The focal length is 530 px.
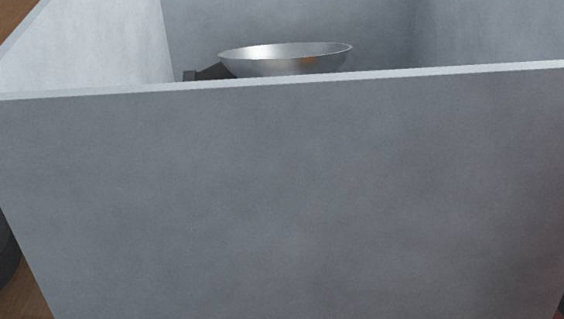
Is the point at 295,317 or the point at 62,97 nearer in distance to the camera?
the point at 62,97

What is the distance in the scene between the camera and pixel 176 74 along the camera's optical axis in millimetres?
637

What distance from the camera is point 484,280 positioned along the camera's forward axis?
0.280m

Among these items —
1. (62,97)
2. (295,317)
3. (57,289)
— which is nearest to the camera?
(62,97)

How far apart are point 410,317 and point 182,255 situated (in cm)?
13.2

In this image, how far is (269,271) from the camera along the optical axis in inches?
10.58

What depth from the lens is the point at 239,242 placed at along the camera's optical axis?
0.255m

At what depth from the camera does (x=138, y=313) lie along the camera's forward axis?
286 mm

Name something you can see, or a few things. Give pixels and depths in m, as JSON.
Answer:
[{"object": "bowl", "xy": [285, 64], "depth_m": 0.456}]

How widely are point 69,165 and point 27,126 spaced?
24 mm

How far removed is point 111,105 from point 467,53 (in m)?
0.343

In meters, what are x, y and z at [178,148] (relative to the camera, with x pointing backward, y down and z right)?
(-0.219, -0.005, -0.043)

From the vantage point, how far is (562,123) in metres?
0.220

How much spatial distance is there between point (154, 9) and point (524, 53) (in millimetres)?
364

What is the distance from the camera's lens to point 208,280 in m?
0.271

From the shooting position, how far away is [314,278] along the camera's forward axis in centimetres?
27.3

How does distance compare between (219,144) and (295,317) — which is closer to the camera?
(219,144)

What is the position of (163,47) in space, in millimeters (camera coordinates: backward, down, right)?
(-587, -126, -133)
